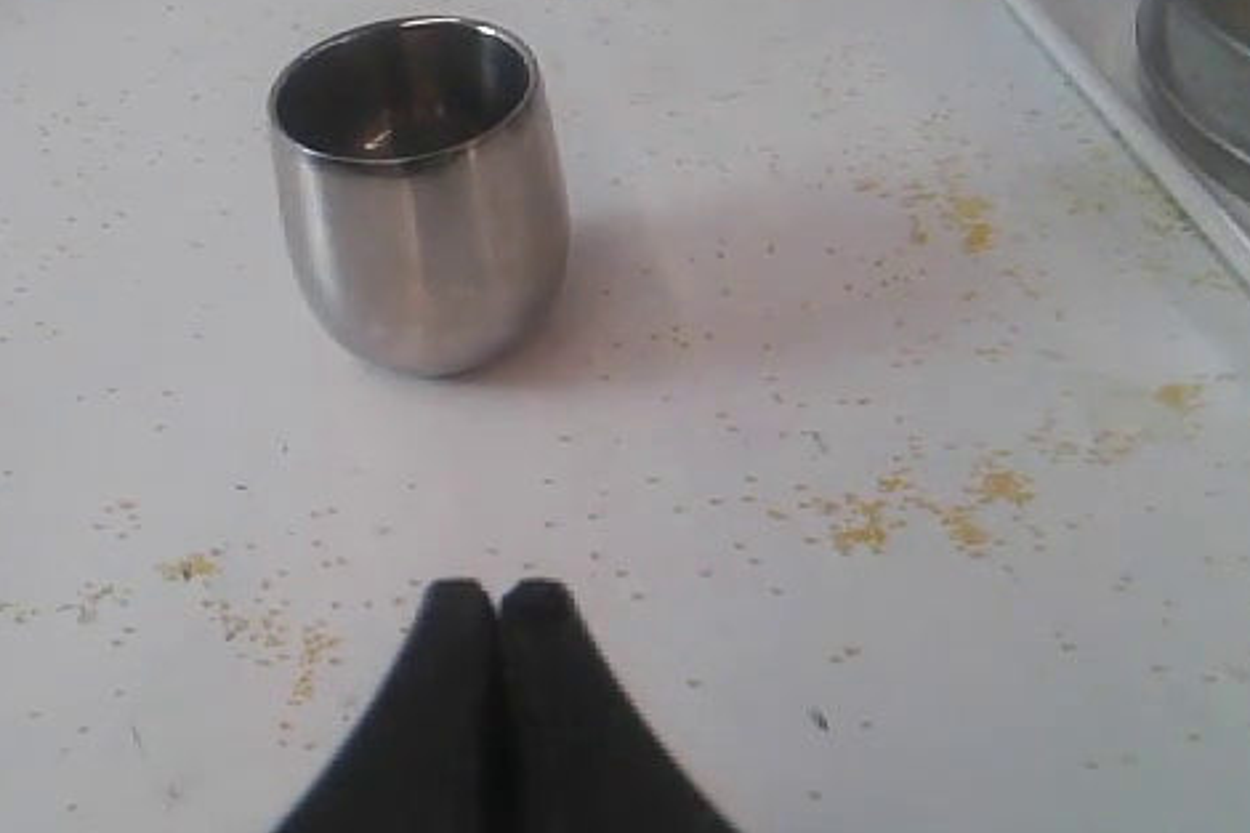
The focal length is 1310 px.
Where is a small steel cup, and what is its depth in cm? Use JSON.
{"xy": [424, 214], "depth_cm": 30.8}
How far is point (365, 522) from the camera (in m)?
0.32
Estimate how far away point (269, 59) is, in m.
0.49
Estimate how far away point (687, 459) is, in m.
0.32
